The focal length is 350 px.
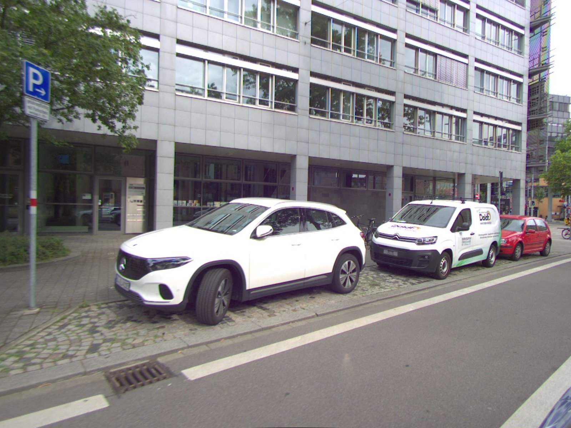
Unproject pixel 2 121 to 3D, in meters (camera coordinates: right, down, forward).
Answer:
(-7.73, -2.45, 9.97)

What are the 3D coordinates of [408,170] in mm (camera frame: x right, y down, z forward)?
(7738, -2642, 21915)

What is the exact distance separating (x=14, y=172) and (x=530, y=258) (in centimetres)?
1865

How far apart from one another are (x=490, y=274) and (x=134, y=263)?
317 inches

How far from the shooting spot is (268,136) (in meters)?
15.5

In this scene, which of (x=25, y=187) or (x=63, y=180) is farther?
(x=63, y=180)

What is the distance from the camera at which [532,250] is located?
11.9m

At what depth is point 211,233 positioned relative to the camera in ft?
16.1

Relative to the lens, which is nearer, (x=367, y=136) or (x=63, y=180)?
(x=367, y=136)

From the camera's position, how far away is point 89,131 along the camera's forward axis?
1252 centimetres

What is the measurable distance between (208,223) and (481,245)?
7290 millimetres

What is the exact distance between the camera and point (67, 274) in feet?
23.6

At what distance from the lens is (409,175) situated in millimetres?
25391

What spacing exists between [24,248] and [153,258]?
210 inches

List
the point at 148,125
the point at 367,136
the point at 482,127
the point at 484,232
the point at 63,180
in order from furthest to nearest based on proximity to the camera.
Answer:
1. the point at 482,127
2. the point at 63,180
3. the point at 367,136
4. the point at 148,125
5. the point at 484,232

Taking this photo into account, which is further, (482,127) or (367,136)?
(482,127)

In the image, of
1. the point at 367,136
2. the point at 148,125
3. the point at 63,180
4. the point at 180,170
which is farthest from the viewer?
the point at 180,170

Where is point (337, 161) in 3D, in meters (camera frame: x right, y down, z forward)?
(2.73, -2.68, 18.56)

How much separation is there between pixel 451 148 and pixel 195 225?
19496 millimetres

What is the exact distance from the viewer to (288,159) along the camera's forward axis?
18.3 m

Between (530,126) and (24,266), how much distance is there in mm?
30789

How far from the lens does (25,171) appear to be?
1387 centimetres

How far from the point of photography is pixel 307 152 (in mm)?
16403
